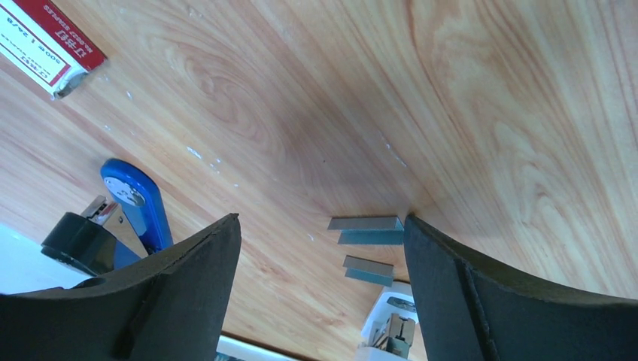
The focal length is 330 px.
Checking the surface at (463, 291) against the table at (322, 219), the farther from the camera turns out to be the table at (322, 219).
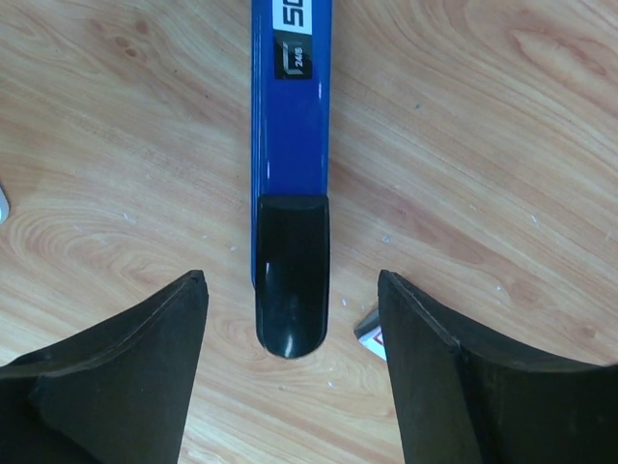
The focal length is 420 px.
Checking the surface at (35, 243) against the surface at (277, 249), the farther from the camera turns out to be the surface at (35, 243).
